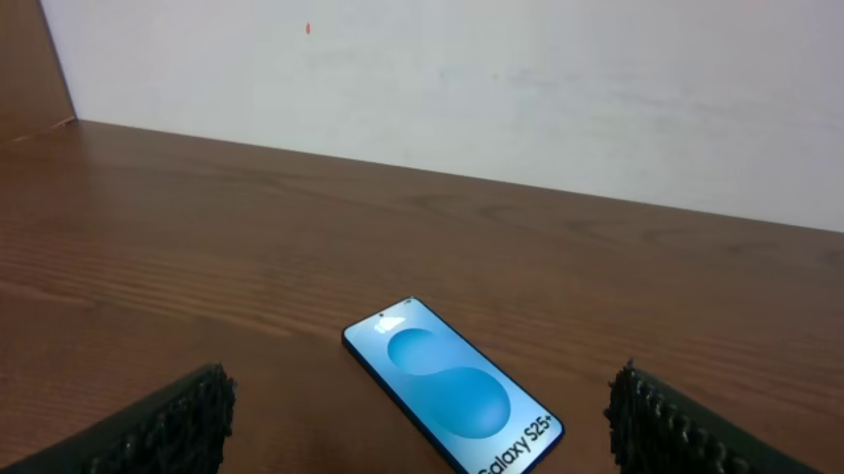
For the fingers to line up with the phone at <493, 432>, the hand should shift 4.3 centimetres right.
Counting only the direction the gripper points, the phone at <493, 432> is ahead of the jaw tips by 11.2 centimetres.
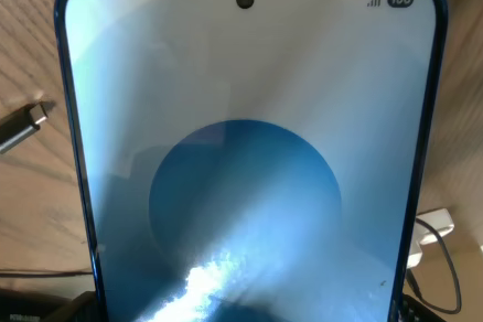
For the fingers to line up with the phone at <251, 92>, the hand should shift 0.1 centimetres right.
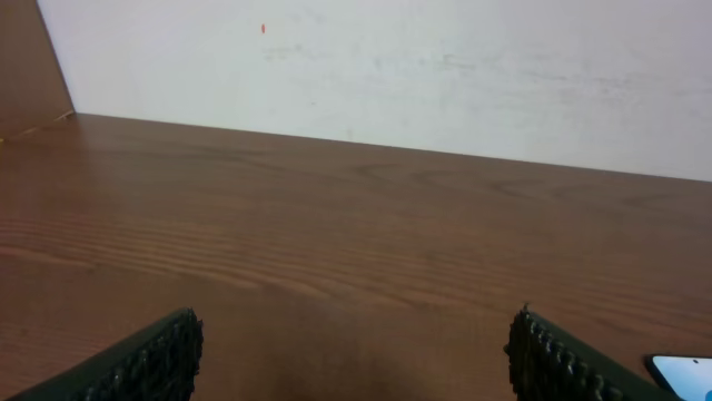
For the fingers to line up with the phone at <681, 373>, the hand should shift 24.4 centimetres right.
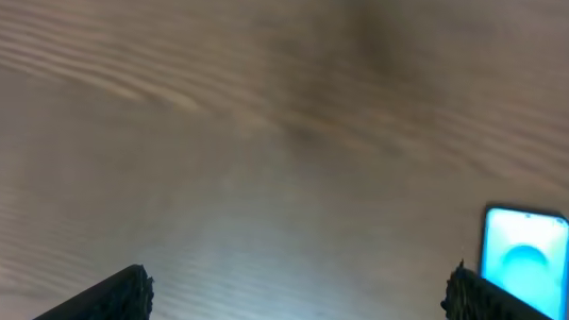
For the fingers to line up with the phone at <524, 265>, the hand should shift 19.1 centimetres right.
